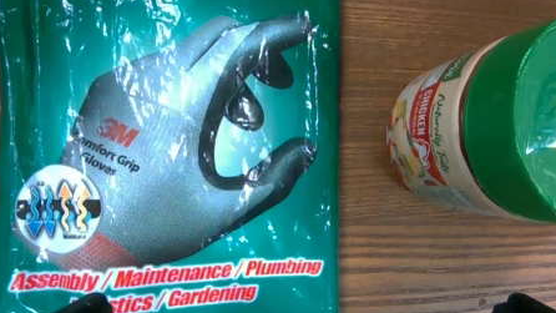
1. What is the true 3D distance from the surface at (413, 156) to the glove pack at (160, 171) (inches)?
Approximately 4.0 inches.
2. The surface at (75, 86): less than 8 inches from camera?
Yes.
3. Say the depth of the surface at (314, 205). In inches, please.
Approximately 6.7 inches.
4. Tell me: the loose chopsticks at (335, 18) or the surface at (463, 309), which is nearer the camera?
Not visible.
